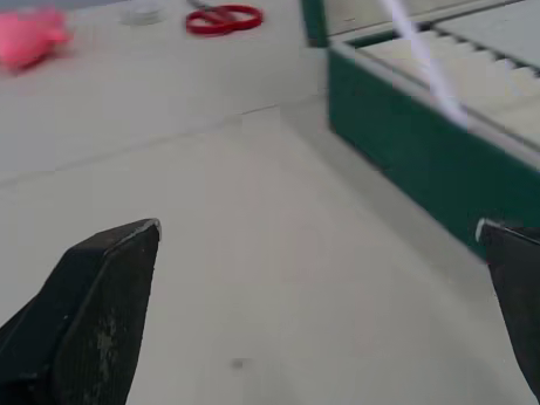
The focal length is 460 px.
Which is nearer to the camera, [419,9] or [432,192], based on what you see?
[432,192]

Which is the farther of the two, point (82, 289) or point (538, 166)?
point (538, 166)

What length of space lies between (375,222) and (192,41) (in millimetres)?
327

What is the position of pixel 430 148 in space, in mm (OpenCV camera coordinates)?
(77, -26, 221)

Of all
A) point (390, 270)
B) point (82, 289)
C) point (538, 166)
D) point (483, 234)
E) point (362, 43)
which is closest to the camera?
point (82, 289)

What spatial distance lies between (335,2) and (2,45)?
0.320m

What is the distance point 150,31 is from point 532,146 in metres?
0.447

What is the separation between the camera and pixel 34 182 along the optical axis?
0.965 ft

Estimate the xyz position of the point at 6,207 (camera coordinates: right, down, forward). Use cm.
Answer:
(-15.6, 0.3, 27.5)

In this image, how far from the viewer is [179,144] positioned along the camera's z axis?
314 millimetres

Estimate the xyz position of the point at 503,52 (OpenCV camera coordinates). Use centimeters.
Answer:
(13.0, -8.4, 25.2)

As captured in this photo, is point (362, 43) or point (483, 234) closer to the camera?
point (483, 234)

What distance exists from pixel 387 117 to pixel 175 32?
1.115 ft

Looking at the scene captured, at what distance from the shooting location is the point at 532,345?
0.263 feet

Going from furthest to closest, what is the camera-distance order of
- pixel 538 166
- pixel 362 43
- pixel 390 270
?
pixel 362 43 > pixel 390 270 > pixel 538 166

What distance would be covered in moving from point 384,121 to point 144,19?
39.3 cm

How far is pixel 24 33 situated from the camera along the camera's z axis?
1.430 feet

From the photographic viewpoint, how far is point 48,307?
0.208 ft

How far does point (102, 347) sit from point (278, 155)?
9.12 inches

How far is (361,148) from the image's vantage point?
0.917ft

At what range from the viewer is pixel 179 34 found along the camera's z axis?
1.629 feet

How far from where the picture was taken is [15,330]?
0.061 m

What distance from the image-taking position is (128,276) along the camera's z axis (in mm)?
81
